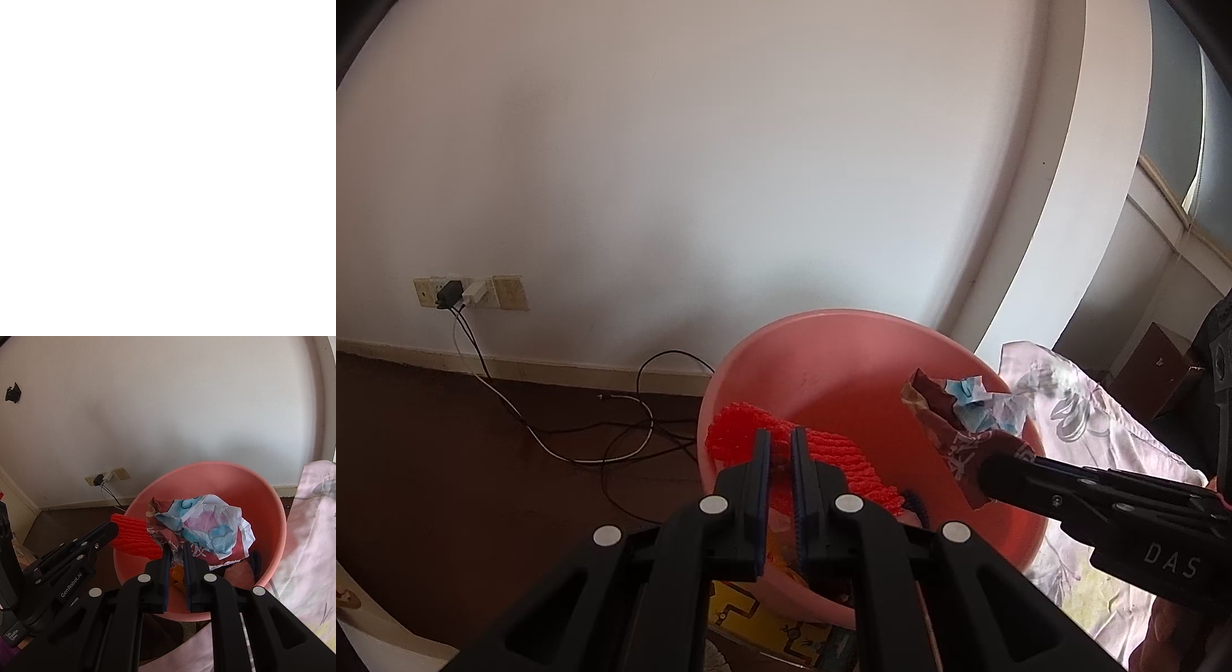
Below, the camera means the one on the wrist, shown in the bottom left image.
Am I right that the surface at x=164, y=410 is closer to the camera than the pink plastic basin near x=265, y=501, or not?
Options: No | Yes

No

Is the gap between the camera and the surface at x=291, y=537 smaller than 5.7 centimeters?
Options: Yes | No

No

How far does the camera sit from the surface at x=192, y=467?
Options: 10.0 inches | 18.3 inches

10.0 inches

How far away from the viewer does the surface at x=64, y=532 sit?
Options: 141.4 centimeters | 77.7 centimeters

141.4 centimeters

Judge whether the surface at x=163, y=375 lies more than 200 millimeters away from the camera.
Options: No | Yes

Yes

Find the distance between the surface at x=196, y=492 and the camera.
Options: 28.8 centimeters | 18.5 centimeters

28.8 centimeters

